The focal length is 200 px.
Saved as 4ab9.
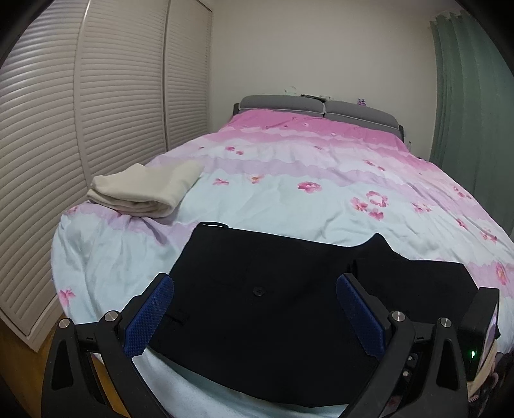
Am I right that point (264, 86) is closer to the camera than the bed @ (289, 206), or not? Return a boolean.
false
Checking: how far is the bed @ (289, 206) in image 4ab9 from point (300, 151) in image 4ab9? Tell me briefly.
approx 39.4 cm
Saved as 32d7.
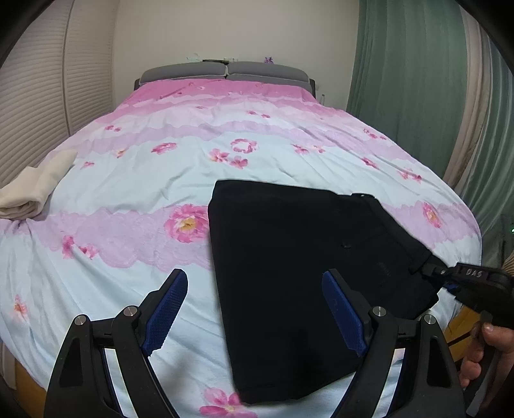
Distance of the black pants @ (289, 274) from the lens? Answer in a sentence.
The depth is 19.8 cm.
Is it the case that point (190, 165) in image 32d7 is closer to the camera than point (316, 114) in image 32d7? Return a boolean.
true
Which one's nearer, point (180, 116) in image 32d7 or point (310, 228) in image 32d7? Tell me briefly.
Point (310, 228) in image 32d7, it seems.
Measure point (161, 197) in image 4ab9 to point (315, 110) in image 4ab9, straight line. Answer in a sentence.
They're about 191.0 cm apart.
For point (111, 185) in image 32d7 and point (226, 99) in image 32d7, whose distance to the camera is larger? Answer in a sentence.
Point (226, 99) in image 32d7 lies farther out.
